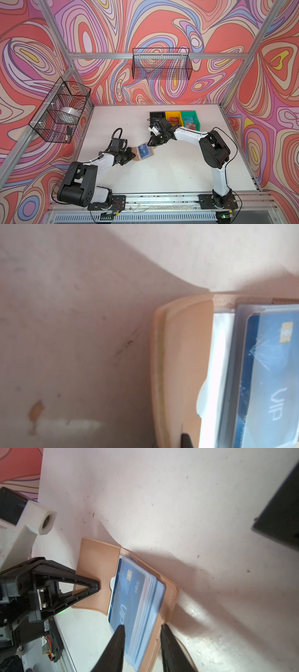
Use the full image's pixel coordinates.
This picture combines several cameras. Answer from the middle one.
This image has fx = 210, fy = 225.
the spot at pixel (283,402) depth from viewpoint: 5 inches
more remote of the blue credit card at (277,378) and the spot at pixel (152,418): the blue credit card at (277,378)
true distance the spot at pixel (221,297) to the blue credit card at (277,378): 3 inches
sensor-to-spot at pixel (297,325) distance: 4 inches
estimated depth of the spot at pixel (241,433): 5 inches
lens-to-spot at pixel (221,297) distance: 4 inches
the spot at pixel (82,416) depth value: 3 inches
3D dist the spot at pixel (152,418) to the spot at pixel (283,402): 4 inches
